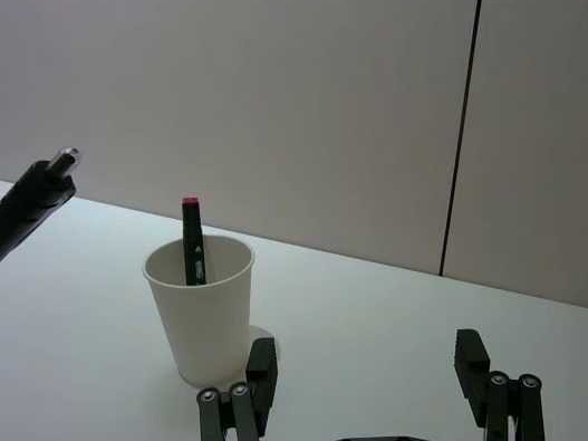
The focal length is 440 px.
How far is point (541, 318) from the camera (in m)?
0.494
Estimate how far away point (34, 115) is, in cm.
68.7
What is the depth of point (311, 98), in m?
0.531
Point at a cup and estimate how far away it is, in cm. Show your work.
Pixel: (203, 313)
Edge pixels: (157, 310), (249, 310)
Apparent size = 249 - 157 = 92 px
Physical size ≈ 7.3 cm
Depth = focal length × physical size / apparent size = 440 × 7.3 / 92 = 34.9 cm
